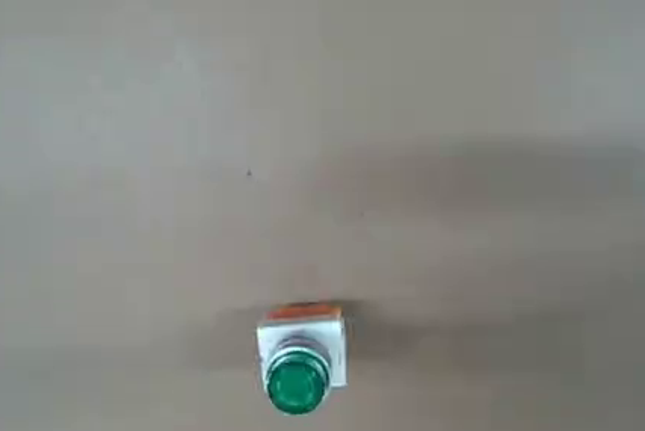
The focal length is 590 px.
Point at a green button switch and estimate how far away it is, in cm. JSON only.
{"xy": [298, 377], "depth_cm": 22.0}
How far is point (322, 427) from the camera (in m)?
0.306
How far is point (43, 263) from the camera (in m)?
0.285
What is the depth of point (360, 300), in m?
0.290
